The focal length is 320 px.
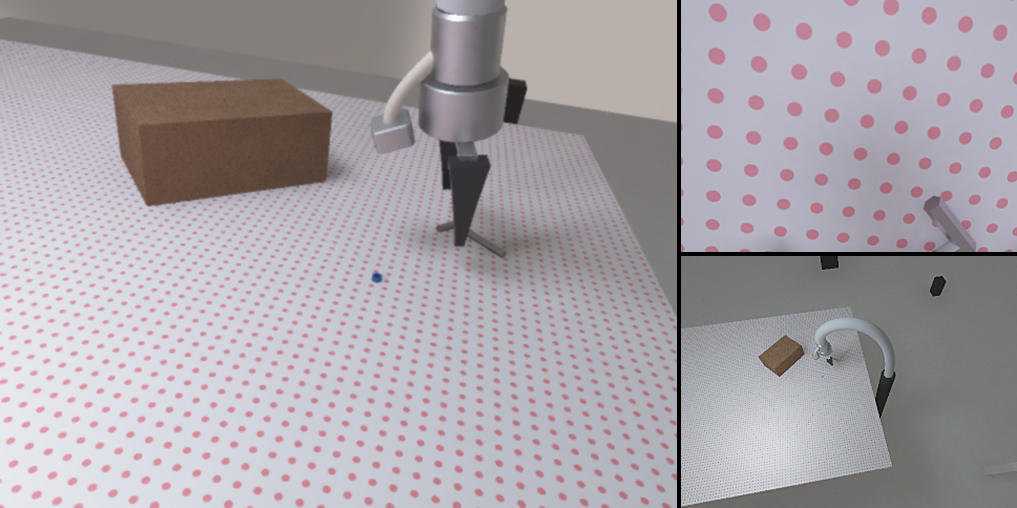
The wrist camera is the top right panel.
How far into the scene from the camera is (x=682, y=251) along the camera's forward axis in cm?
12.9

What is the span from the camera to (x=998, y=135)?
119mm

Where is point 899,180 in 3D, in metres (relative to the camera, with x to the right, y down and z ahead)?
(0.020, 0.021, 0.123)

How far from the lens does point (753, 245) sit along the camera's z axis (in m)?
0.130

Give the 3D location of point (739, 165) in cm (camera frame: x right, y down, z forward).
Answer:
(-4.0, 1.5, 11.9)

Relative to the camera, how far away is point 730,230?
5.01 inches

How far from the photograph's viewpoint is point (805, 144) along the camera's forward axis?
117 millimetres

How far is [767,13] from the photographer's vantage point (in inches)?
4.09

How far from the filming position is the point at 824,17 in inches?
4.13

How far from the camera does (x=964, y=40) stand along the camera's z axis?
0.108 m

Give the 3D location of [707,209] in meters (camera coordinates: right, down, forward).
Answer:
(-0.054, 0.032, 0.124)

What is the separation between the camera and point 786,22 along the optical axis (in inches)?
4.13
